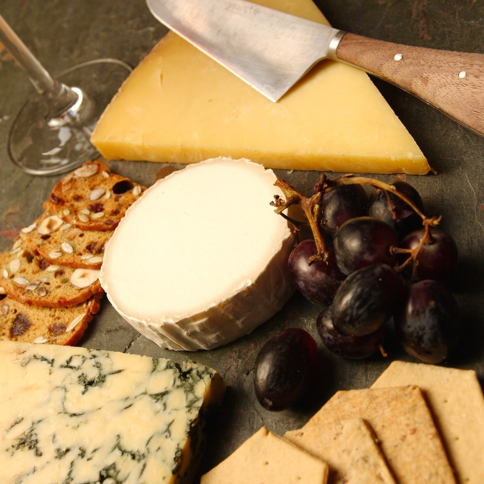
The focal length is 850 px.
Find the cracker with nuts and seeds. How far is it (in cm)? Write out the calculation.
Position in the image: (93, 197)
Endpoints: (43, 203), (143, 191)
Apparent span = √((143 - 43)² + (203 - 191)²) = 101 px
Real span ≈ 4.4 cm
Distance from the camera = focal length × real span / apparent span = 850 × 4.4 / 101 = 37.0 cm
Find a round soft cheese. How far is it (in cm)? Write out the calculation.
Position in the image: (201, 256)
Endpoints: (136, 327), (274, 174)
Apparent span = √((274 - 136)² + (327 - 174)²) = 206 px
Real span ≈ 7.4 cm
Distance from the camera = focal length × real span / apparent span = 850 × 7.4 / 206 = 30.5 cm
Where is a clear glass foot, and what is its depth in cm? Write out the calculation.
Position in the image: (64, 124)
Endpoints: (21, 168), (116, 60)
Apparent span = √((116 - 21)² + (168 - 60)²) = 144 px
Real span ≈ 7.2 cm
Distance from the camera = focal length × real span / apparent span = 850 × 7.2 / 144 = 42.5 cm
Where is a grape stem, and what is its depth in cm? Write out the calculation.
Position in the image: (315, 212)
Endpoints: (275, 196), (429, 231)
Apparent span = √((429 - 275)² + (231 - 196)²) = 158 px
Real span ≈ 5.1 cm
Distance from the camera = focal length × real span / apparent span = 850 × 5.1 / 158 = 27.4 cm
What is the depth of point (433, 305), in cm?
25.4
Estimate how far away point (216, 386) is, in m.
0.289
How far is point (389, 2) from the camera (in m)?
0.387
